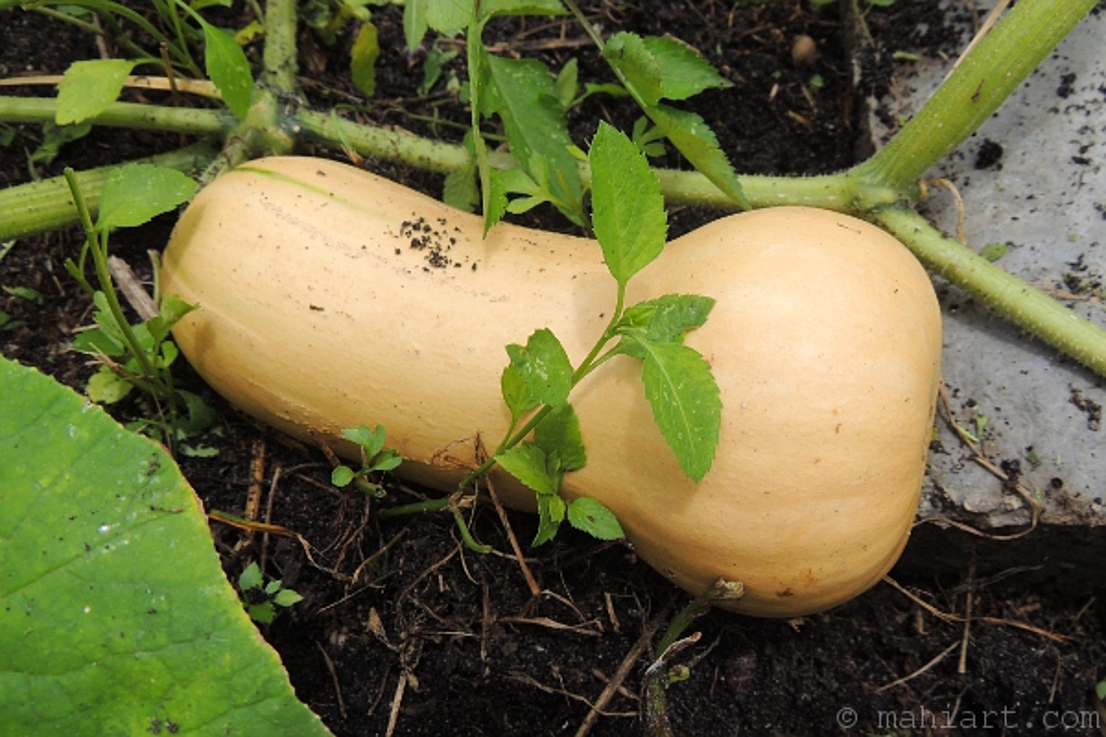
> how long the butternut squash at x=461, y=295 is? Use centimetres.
About 25.4 cm.
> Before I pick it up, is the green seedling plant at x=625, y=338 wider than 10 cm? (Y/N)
N.
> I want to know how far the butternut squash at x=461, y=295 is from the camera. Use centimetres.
About 49.5 cm.
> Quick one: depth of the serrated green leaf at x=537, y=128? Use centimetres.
About 49.5 cm.
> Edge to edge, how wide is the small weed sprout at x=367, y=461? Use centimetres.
About 2.1 cm.
